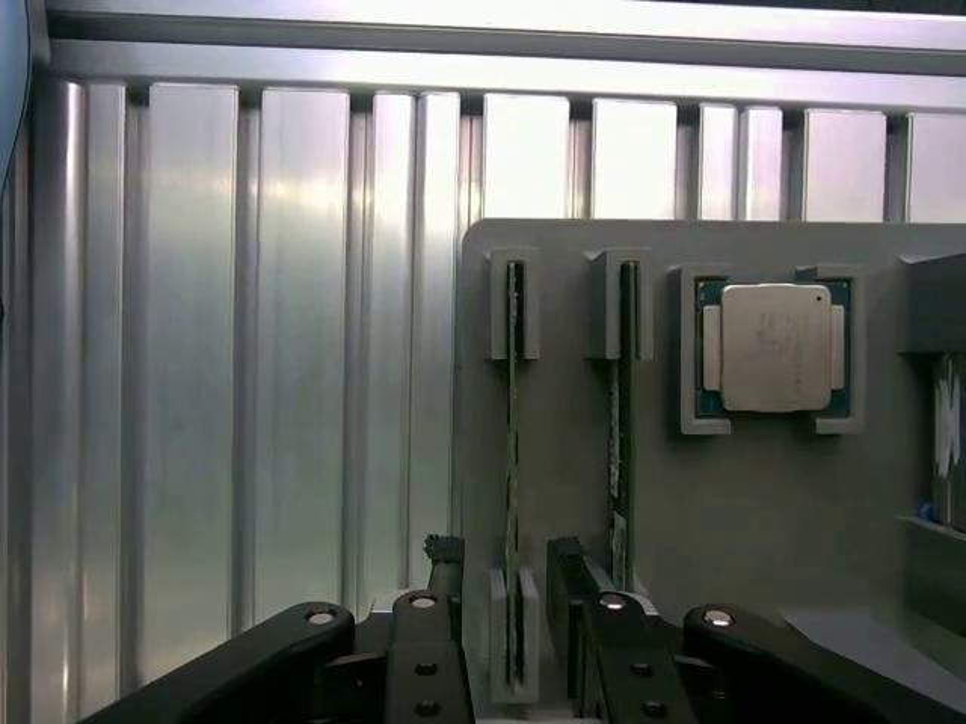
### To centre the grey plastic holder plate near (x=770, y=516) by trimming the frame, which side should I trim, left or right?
Left.

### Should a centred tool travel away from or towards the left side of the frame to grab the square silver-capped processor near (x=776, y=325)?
Away from.

